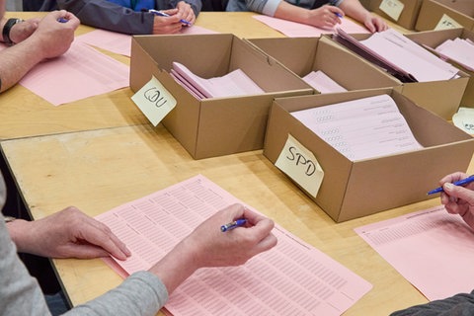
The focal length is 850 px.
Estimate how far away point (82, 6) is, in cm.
213.8
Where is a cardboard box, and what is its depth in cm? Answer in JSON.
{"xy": [378, 172], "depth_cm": 157.0}
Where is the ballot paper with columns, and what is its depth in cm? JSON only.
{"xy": [361, 127], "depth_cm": 173.0}
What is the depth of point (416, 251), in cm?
154.7
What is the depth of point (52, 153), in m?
1.602
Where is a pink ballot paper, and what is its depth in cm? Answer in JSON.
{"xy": [443, 250], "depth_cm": 156.5}
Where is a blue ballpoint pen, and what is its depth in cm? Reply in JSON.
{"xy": [463, 181], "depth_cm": 163.2}
